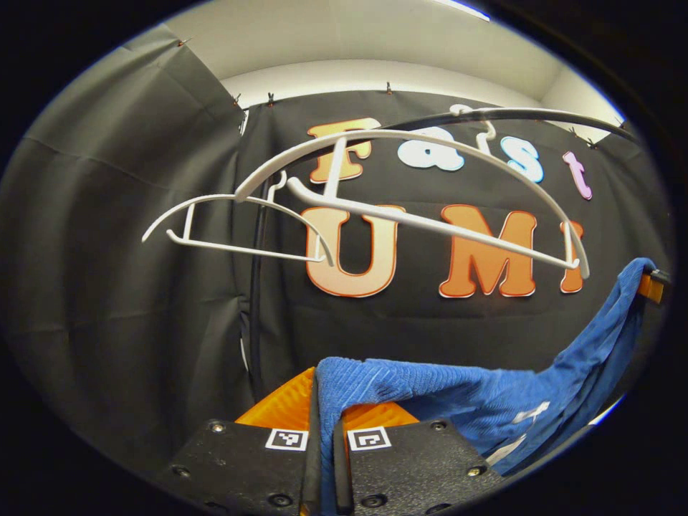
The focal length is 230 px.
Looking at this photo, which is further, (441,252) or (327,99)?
(327,99)

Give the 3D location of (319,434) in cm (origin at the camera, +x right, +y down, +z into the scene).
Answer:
(-0.8, 8.0, 6.5)

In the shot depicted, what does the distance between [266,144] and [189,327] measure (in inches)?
33.08

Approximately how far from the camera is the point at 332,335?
2.203 feet

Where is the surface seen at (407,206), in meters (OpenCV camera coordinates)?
(0.193, -0.177, 0.658)

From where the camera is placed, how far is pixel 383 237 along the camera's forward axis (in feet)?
2.156

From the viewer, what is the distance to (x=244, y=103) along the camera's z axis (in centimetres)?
87.8

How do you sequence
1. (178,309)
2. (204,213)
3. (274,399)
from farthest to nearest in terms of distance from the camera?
(204,213)
(178,309)
(274,399)

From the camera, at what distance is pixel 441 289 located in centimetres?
60.3

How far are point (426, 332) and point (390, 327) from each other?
111 mm

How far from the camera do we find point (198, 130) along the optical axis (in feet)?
1.887

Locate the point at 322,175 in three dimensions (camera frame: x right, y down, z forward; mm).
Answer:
(-70, -316, 722)

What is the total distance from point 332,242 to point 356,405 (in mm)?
617

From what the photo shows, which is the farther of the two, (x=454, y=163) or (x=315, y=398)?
(x=454, y=163)

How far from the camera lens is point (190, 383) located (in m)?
0.485

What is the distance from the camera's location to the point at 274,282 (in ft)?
2.463

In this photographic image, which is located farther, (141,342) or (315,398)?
(141,342)

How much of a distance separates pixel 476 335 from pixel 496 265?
242 millimetres

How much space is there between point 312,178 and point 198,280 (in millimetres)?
538

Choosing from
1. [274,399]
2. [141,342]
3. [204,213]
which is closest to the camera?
[274,399]

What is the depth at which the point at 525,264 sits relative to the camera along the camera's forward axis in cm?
52.7

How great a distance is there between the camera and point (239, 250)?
1.074 ft

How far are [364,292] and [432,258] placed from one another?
0.744 feet
